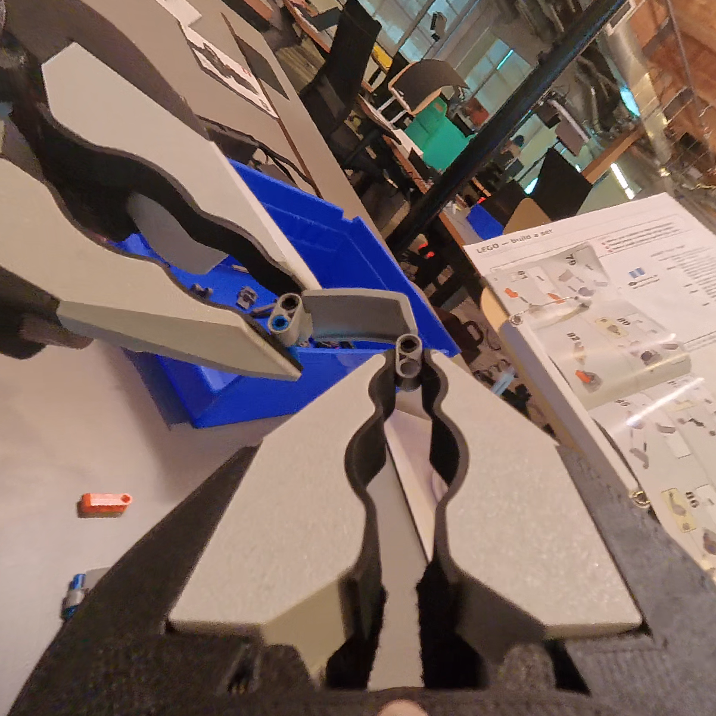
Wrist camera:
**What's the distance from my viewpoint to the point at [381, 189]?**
about 318.0 centimeters

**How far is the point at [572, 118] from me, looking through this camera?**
about 218.4 centimeters

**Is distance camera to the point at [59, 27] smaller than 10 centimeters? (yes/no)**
no

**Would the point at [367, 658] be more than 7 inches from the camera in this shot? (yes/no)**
yes

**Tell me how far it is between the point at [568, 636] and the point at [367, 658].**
about 29.3 centimeters

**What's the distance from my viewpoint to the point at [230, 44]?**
about 127.2 centimeters

